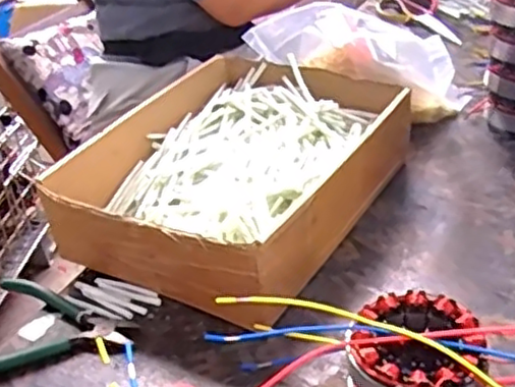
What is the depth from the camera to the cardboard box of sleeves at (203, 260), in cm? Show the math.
Edge pixels: (35, 183), (388, 183)
Real size parallel to the image plane ≈ 35.6 cm
Size in pixels = 388 − 35 = 353 px
Focal length ≈ 690 px
Depth = focal length × real size / size in pixels = 690 × 35.6 / 353 = 69.6 cm
